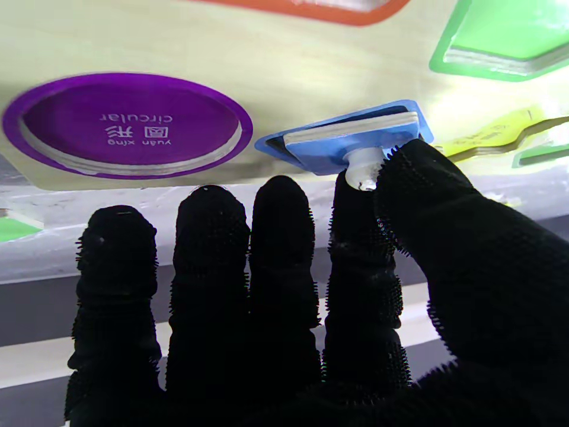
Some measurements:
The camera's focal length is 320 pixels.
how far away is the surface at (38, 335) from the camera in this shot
32 cm.
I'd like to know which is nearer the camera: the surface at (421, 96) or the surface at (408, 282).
The surface at (421, 96).
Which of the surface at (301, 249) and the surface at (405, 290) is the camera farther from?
The surface at (405, 290).
